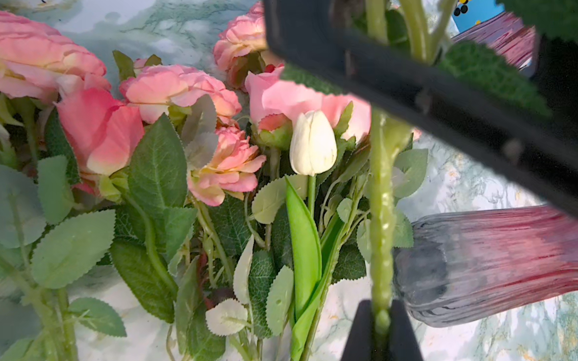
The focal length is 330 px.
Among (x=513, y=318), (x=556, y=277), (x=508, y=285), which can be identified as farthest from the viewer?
(x=513, y=318)

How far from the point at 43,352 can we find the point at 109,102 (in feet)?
0.41

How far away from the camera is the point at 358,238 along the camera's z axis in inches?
11.40

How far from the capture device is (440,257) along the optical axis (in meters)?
0.29

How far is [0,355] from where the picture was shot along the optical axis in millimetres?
233

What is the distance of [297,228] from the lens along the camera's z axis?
24.1 cm

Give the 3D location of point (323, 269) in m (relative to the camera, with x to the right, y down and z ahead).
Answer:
(0.029, 0.063, 0.265)

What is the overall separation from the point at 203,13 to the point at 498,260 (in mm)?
350

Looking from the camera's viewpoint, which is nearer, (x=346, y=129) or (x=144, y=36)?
(x=346, y=129)

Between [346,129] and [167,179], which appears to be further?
[346,129]

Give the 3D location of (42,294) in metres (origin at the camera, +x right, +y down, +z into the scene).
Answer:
(-0.119, 0.051, 0.214)

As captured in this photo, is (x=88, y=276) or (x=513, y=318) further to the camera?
(x=513, y=318)

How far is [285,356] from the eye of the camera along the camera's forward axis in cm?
28.7

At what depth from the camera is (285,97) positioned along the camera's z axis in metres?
0.26

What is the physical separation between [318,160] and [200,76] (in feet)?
0.33

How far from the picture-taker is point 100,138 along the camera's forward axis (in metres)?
0.22

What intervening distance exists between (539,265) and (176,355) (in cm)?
26.0

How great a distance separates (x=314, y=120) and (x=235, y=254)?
105mm

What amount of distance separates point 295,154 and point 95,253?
0.12m

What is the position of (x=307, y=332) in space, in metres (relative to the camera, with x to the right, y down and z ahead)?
(0.017, 0.102, 0.260)

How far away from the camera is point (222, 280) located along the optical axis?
9.85 inches

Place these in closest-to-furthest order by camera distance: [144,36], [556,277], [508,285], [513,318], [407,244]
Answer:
1. [556,277]
2. [508,285]
3. [407,244]
4. [144,36]
5. [513,318]

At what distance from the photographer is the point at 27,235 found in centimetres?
21.1
